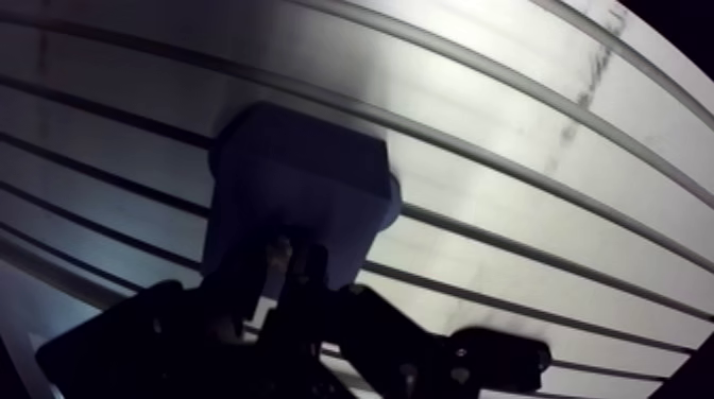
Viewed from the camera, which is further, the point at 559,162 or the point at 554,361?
the point at 554,361

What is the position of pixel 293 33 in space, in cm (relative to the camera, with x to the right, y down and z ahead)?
(-3.1, -9.4, 20.1)

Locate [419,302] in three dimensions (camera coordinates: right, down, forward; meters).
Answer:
(0.049, 0.068, 0.291)

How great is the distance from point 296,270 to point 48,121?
0.23m

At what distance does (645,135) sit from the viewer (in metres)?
0.21

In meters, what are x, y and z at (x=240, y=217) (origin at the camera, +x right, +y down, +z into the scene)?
(-0.049, 0.003, 0.175)

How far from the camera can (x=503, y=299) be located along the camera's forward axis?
29.5 cm

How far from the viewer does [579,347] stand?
1.032 ft

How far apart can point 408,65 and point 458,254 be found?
12.9 cm

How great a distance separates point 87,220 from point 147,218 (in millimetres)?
64

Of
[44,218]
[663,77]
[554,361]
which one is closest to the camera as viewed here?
[663,77]

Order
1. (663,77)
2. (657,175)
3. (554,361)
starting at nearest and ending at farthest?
(663,77)
(657,175)
(554,361)

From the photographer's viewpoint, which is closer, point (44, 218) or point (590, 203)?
point (590, 203)

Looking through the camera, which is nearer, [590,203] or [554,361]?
[590,203]

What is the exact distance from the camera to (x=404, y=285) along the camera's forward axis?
0.28 meters

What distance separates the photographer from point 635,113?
20.7 cm

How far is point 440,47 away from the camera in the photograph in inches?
8.10

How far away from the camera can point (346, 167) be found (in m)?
0.18

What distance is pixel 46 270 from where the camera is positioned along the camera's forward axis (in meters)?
0.30

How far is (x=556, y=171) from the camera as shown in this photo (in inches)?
9.13

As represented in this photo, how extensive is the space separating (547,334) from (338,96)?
0.26 meters

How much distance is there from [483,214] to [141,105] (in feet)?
0.74

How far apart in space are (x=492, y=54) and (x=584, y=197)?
0.397 feet
